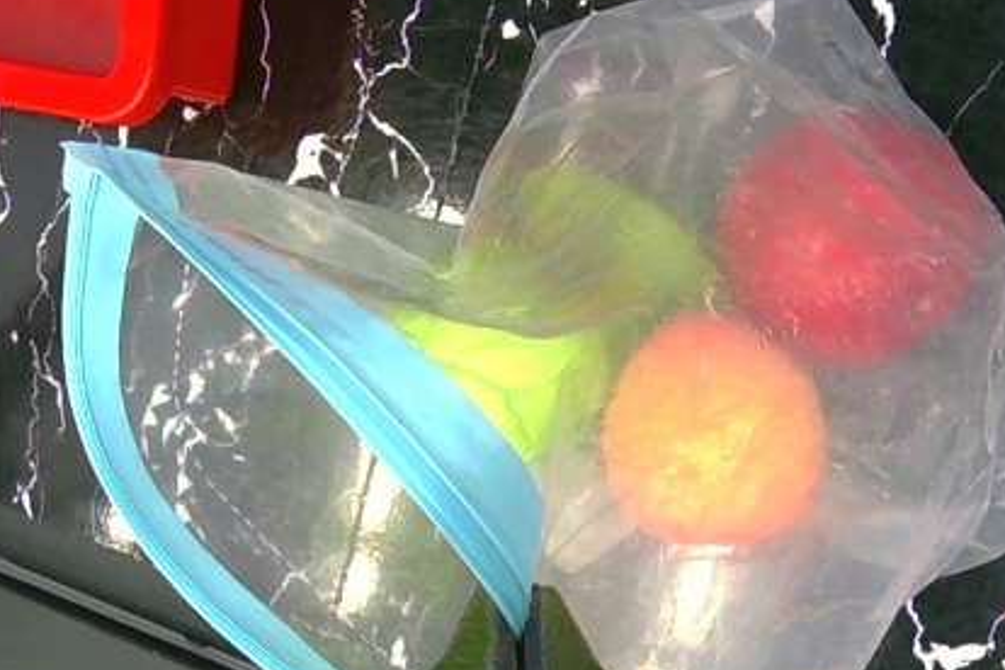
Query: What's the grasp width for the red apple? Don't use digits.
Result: Nine centimetres.
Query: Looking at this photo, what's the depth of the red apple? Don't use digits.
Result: Thirty-three centimetres.
